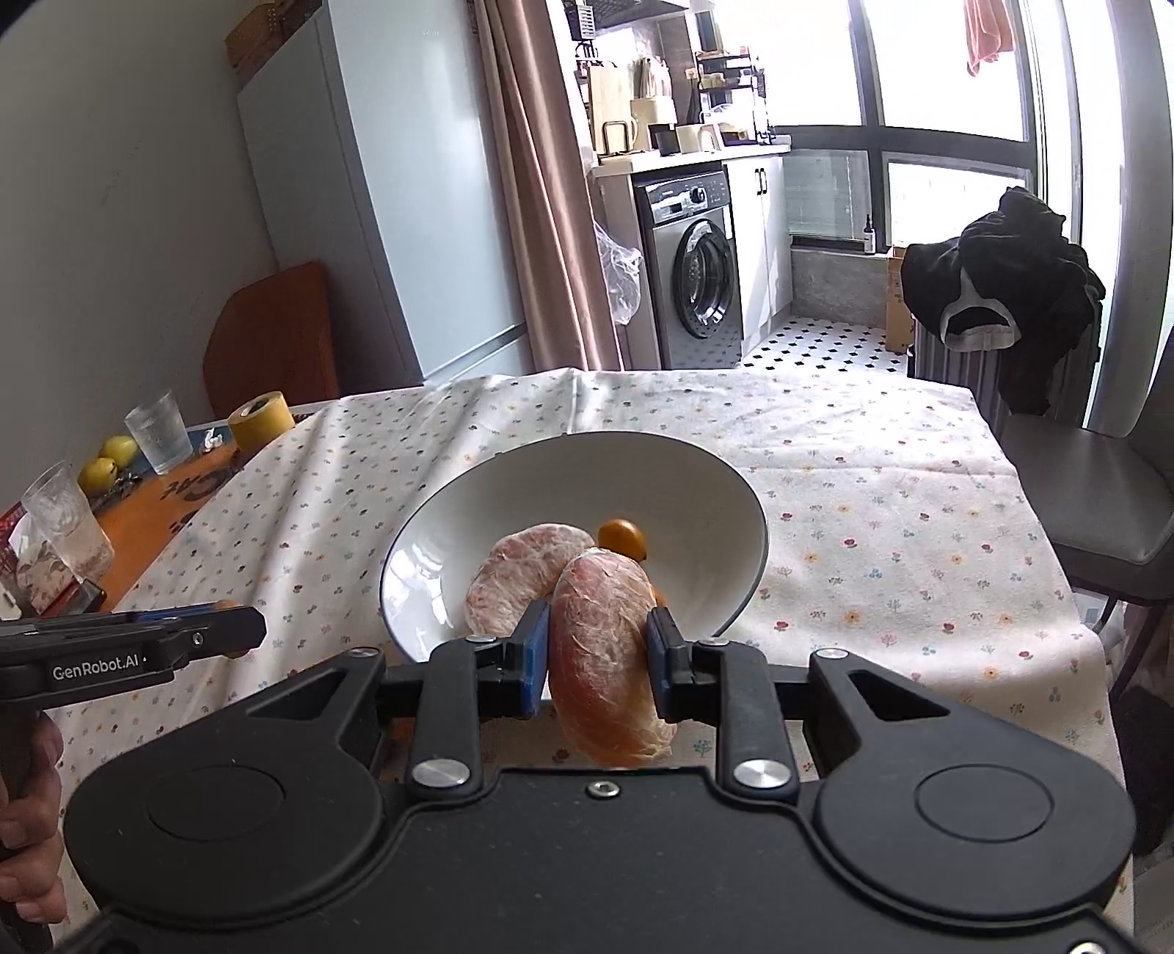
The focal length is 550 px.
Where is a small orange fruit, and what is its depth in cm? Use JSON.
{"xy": [629, 538], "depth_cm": 29.9}
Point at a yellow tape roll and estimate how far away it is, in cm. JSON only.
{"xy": [263, 419], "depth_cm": 54.5}
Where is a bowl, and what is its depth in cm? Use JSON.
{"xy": [703, 521], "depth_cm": 30.8}
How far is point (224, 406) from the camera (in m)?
1.117
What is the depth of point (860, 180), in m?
2.211
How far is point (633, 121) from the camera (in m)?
1.573
